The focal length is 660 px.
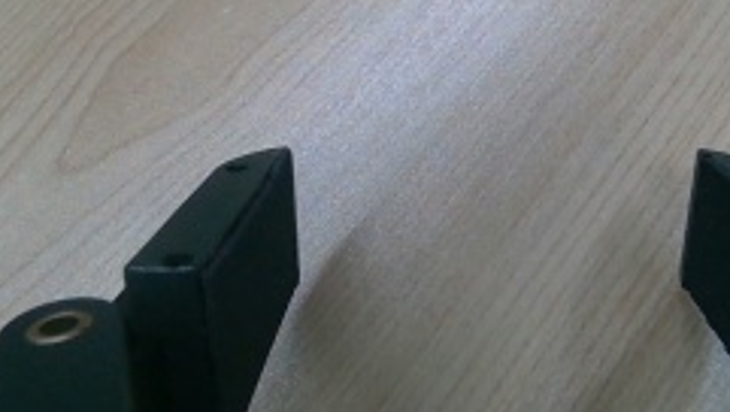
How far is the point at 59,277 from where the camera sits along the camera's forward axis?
0.121 metres

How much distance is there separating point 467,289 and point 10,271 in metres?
0.080

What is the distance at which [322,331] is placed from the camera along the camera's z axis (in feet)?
0.365

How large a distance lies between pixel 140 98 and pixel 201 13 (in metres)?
0.021

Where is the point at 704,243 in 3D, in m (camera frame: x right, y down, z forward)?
(0.046, 0.005, 0.086)

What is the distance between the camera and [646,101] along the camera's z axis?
115mm

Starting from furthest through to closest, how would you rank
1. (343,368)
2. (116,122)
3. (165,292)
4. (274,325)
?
(116,122) → (343,368) → (274,325) → (165,292)

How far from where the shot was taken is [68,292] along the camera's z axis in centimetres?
12.0

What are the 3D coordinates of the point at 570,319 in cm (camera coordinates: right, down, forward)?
(3.4, 1.8, 10.6)

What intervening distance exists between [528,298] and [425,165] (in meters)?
0.029

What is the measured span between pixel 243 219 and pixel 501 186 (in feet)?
0.173

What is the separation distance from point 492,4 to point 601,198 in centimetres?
4.4

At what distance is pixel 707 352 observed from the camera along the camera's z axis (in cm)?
10.1

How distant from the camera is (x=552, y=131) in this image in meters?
0.116

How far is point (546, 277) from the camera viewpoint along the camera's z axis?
10.9cm

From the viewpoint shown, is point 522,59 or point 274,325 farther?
point 522,59

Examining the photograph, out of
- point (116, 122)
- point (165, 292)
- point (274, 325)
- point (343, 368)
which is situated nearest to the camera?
point (165, 292)

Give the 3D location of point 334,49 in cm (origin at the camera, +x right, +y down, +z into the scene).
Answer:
(-0.6, -3.1, 12.8)

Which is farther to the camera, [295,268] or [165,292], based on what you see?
[295,268]

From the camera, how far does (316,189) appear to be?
119 mm

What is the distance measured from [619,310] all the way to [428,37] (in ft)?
0.201

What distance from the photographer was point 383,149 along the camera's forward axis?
0.120 m

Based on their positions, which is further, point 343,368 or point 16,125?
point 16,125
